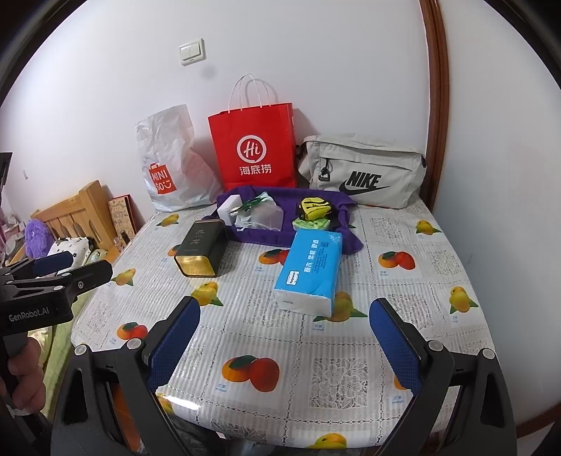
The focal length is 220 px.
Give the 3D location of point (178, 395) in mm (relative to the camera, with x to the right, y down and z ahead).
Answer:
(-156, 230, 226)

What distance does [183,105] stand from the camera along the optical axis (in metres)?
0.482

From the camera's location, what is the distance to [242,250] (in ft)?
1.555

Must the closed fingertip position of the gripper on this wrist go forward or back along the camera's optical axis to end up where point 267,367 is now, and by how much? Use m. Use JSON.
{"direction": "forward", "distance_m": 0.139}

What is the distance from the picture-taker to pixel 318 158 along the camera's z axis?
56.8cm

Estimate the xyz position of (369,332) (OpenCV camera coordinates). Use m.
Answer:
(0.131, 0.145, 0.294)

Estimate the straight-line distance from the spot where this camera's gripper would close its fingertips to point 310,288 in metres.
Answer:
0.186

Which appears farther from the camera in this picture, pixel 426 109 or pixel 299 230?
pixel 426 109

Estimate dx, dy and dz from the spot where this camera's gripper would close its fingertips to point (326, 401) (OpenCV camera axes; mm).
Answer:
(53, 175, 89)

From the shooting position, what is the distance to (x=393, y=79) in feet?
1.609

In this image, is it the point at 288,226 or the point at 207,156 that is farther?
the point at 207,156

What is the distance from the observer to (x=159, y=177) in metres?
0.546

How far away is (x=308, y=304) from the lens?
315mm

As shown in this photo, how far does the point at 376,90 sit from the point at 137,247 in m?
0.872

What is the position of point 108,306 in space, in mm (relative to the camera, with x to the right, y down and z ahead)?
(-402, 155, 352)

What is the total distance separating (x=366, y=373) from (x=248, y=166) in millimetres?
586

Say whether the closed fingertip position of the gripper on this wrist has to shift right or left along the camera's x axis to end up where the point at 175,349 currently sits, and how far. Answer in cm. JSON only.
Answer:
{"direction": "left", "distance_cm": 5.0}

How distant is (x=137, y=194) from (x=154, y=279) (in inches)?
24.65

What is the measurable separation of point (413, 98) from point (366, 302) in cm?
67.3

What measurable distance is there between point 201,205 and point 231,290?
0.380 metres

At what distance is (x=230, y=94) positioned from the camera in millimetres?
570

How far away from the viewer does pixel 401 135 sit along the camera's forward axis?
1.989 ft

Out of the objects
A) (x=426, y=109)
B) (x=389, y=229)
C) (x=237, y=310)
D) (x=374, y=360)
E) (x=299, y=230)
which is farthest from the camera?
(x=426, y=109)

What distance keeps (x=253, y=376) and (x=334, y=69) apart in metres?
0.780

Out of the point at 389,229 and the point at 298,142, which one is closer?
the point at 389,229

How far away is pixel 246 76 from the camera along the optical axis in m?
0.533

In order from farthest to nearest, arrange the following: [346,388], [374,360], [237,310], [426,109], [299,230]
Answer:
[426,109] → [299,230] → [237,310] → [374,360] → [346,388]
